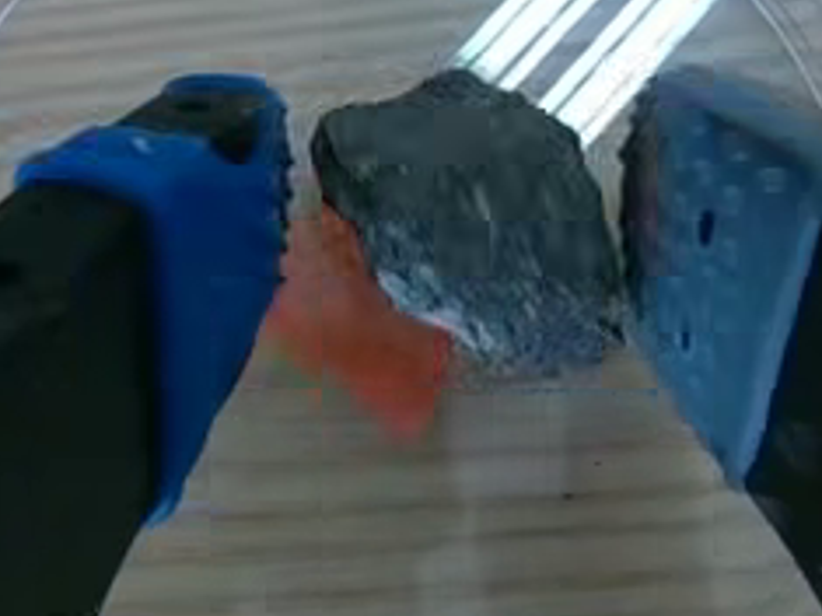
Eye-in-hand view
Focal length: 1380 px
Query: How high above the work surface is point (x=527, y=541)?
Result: 0.0 centimeters
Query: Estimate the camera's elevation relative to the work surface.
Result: 13.1 centimeters
